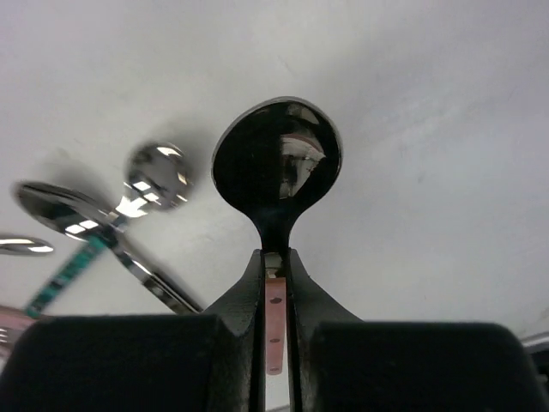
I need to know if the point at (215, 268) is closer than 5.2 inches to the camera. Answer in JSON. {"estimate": false}
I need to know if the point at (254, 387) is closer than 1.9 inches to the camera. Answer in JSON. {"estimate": false}
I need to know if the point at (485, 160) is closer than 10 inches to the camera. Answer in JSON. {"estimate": true}
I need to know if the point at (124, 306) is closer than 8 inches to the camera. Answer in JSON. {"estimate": false}
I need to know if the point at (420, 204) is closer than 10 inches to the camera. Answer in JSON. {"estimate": true}
